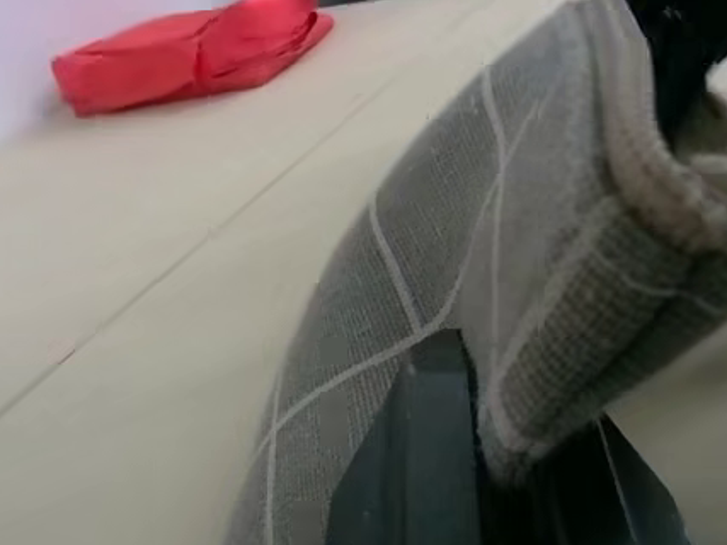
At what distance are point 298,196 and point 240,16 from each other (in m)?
0.27

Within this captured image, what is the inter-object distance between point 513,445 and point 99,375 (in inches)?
9.82

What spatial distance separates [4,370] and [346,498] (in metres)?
0.29

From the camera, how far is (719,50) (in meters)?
0.17

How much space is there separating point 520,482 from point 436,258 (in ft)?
0.18

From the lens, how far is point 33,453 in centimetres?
24.5

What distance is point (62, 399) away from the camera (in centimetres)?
27.1

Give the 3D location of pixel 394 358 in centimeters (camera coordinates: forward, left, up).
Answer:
(11.2, -0.5, -1.4)

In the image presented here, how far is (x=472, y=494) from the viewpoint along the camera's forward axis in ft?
0.19

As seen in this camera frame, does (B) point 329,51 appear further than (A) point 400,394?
Yes

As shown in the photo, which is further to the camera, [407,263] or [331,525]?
[407,263]

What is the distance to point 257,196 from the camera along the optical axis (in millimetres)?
392

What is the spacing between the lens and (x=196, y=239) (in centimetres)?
36.4

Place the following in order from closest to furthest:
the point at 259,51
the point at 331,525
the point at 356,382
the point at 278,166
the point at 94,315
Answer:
the point at 331,525, the point at 356,382, the point at 94,315, the point at 278,166, the point at 259,51

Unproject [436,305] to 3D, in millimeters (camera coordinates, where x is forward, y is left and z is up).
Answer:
(109, -12, -5)

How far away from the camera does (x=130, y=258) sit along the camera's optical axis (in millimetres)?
369

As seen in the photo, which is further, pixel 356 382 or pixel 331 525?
pixel 356 382

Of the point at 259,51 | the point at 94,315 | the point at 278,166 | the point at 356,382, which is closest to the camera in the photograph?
the point at 356,382

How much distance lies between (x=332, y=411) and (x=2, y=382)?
23.4 centimetres

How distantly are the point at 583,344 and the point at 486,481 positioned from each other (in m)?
0.02

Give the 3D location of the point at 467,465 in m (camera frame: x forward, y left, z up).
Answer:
(0.061, -0.010, -0.018)

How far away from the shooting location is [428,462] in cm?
6.1

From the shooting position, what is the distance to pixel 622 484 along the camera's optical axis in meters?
0.06
